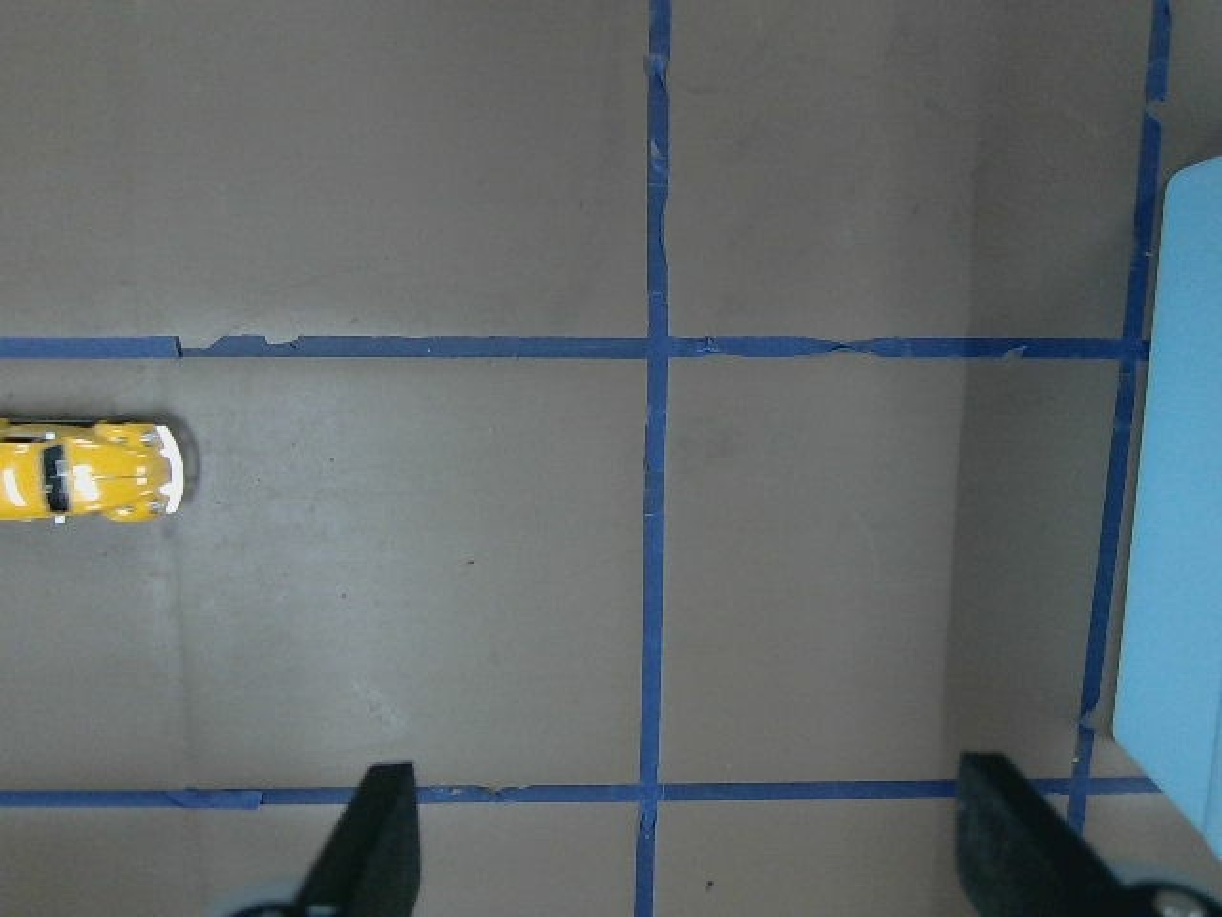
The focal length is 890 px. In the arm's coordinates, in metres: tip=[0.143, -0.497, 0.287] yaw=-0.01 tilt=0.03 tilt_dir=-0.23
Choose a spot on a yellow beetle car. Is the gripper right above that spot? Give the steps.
Yellow beetle car: at (65, 469)
Where the gripper would land: (621, 504)
Error right in the picture ≈ -0.257 m
Error up in the picture ≈ 0.028 m
Picture right, in the arm's axes = (cos(yaw), sin(yaw)) = (cos(-0.01), sin(-0.01)) = (1.000, -0.010)
Picture up, in the arm's axes = (-sin(yaw), cos(yaw)) = (0.010, 1.000)
Move = error right × picture right + error up × picture up = -0.257 × (1.000, -0.010) + 0.028 × (0.010, 1.000) = (-0.257, 0.031) m
Target = tip + move = (0.143, -0.497) + (-0.257, 0.031) = (-0.114, -0.466) m
Distance to move = √((-0.257)² + 0.031²) = 0.259 m
Lined up (within 0.02 m)? 0.259 ≥ 0.02, so no
